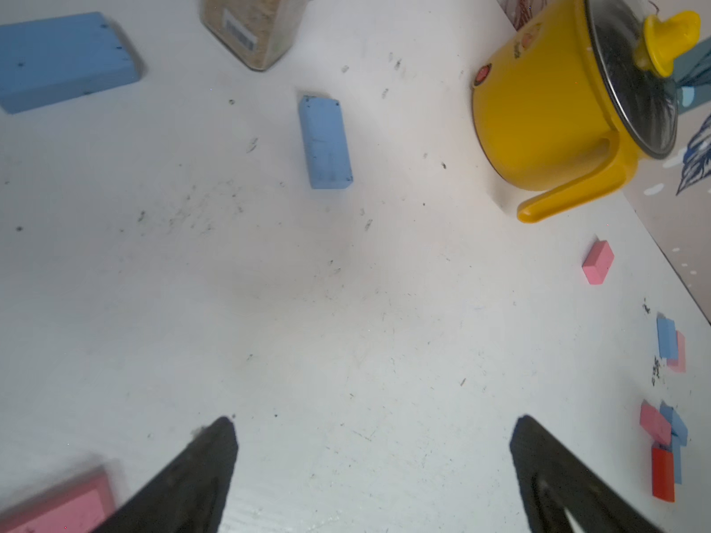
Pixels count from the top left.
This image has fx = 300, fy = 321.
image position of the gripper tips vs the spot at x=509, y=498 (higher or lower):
higher
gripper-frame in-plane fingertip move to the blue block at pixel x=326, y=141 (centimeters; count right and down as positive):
-3, -6
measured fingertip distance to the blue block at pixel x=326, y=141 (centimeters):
18
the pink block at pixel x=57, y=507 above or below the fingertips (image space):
below
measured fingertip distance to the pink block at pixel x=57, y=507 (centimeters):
15
